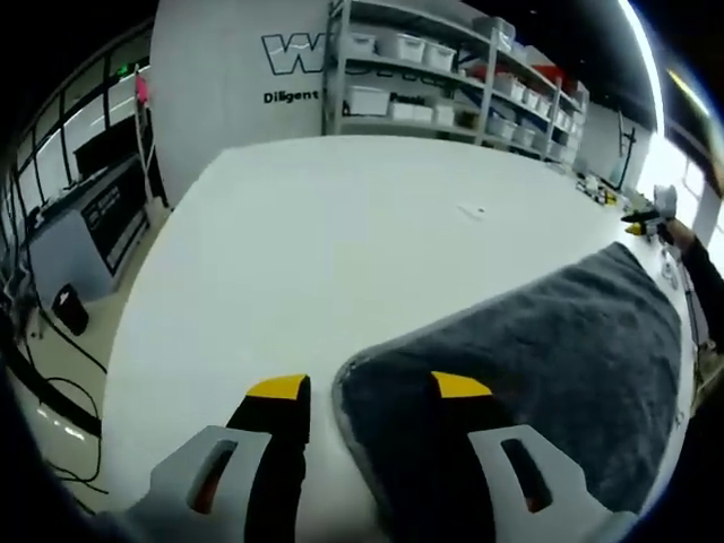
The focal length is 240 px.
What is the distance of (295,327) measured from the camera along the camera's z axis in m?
0.162

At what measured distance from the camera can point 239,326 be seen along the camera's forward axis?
0.514ft

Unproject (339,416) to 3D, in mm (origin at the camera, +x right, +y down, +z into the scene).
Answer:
(-15, 81, 115)

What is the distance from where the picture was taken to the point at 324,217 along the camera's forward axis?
0.278 metres

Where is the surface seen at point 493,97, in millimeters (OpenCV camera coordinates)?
(1774, -2421, 2350)

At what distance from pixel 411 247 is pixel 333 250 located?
0.079m

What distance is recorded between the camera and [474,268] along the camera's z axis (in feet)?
0.740

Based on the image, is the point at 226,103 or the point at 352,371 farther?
the point at 226,103

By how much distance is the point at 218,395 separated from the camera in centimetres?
11.5

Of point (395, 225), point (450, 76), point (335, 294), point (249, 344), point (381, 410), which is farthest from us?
point (450, 76)

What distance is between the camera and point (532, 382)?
0.127 meters

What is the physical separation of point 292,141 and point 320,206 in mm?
498

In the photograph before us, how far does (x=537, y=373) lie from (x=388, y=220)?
22.7cm

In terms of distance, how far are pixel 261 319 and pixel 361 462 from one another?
0.119 metres

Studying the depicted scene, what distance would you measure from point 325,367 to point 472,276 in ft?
0.519

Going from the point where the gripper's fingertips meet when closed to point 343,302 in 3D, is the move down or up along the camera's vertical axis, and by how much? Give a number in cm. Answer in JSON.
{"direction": "up", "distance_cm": 2.6}

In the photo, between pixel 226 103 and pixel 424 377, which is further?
pixel 226 103

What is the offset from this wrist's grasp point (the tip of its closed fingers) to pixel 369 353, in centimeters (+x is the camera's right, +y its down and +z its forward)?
(0.4, 0.2, 2.2)

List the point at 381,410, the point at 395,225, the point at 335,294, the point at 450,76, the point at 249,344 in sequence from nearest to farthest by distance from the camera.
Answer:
the point at 381,410 < the point at 249,344 < the point at 335,294 < the point at 395,225 < the point at 450,76

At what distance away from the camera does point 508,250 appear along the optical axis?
259 mm

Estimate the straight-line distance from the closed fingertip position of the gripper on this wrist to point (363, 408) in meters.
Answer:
0.026

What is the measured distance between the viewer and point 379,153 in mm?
543

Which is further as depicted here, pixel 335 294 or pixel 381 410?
pixel 335 294

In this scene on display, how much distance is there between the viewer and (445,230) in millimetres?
278

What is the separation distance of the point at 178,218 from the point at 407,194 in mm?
356

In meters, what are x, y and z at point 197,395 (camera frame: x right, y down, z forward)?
(-0.109, 0.080, 0.110)

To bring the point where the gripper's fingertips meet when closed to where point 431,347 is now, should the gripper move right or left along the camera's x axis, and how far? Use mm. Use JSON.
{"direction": "right", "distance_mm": 46}
